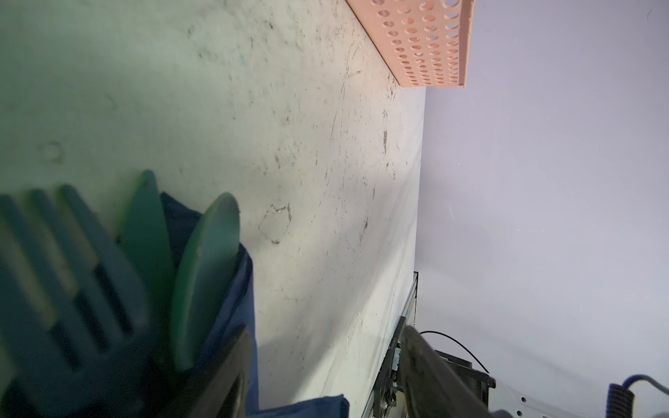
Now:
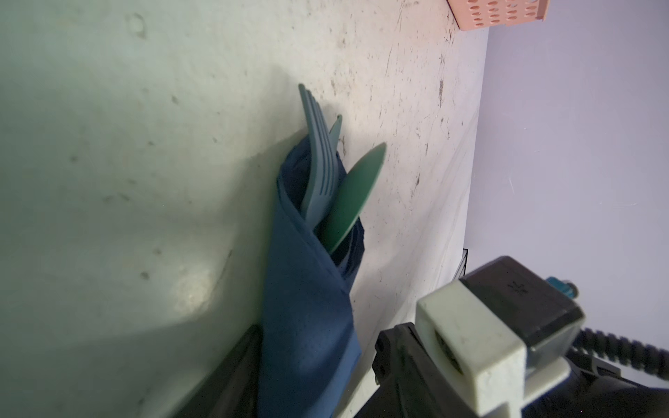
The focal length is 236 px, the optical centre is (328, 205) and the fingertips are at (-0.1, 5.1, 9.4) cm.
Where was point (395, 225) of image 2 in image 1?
[345, 271]
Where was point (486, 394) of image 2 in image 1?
out of view
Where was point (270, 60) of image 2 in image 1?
[209, 152]
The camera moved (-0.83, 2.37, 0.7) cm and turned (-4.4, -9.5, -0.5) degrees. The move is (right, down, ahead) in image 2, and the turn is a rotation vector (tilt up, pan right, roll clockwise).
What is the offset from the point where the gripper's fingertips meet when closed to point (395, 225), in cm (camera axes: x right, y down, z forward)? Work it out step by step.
Match in image 1: (345, 271)
Lens distortion: small, but non-square pixels can throw off triangulation
Estimated depth ≈ 20.7 cm
Right of the camera ≈ 5.9 cm
Down from the camera ≈ 1.6 cm
Offset = (right, down, depth) − fingertips = (5.9, 1.6, 20.7) − (-0.1, 5.1, 9.4) = (6.0, -3.5, 11.3) cm
If I closed now, would that point be between the fingertips? no
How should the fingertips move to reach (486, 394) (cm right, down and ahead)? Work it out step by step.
Match in image 1: out of view, so can't triangulate
Estimated depth ≈ 7.6 cm
Right of the camera ≈ 5.2 cm
Down from the camera ≈ 5.7 cm
Offset = (right, down, depth) − fingertips = (5.2, 5.7, 7.6) − (-0.1, 5.1, 9.4) = (5.3, 0.6, -1.8) cm
If I closed now, would that point be between the fingertips? no
